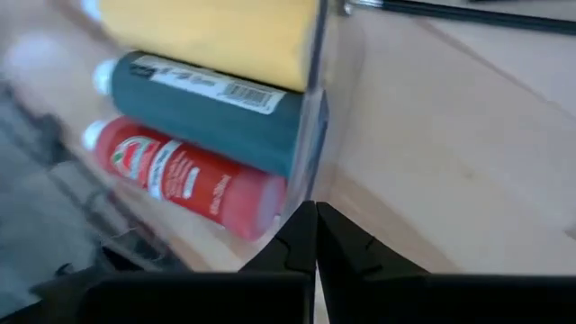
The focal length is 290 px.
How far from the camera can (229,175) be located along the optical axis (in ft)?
0.584

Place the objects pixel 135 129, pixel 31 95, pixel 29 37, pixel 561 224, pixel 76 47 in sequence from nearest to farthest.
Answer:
pixel 561 224
pixel 135 129
pixel 76 47
pixel 29 37
pixel 31 95

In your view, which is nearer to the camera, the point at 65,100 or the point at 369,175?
the point at 369,175

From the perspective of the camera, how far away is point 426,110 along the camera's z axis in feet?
0.532

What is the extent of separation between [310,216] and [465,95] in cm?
11.9

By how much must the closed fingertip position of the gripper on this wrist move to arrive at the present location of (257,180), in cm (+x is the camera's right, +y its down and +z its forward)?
(-2.9, -0.8, 6.7)

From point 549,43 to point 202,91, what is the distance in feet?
0.573

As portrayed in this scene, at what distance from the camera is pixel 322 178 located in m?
0.201

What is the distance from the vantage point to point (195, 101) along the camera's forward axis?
17.2 centimetres

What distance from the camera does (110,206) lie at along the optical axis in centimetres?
30.3

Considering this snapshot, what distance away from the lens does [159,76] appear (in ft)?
0.606

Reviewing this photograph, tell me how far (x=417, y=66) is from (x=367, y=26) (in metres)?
0.035

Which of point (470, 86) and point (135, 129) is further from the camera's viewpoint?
point (135, 129)

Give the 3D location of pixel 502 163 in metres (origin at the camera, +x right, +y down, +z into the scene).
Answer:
(0.114, 0.000, 0.154)

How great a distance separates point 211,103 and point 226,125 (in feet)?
0.054

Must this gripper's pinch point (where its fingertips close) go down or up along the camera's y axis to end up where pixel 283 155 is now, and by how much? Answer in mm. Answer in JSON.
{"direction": "up", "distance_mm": 23}

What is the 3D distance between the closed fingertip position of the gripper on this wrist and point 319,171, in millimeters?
93

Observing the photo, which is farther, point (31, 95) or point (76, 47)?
point (31, 95)

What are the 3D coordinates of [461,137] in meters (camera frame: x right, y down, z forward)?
(0.095, -0.014, 0.159)

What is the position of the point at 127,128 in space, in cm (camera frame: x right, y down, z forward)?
(-11.6, -2.5, 20.9)

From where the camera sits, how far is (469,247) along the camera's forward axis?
17.3 centimetres

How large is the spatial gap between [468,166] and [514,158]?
0.069 feet

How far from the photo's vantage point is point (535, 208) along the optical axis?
153mm

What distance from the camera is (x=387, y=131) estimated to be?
0.572ft

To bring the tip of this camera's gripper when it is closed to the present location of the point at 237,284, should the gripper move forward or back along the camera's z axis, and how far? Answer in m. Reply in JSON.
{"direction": "back", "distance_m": 0.074}

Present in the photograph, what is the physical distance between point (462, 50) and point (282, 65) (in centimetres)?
9.2

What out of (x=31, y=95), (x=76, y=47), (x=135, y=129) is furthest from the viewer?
(x=31, y=95)
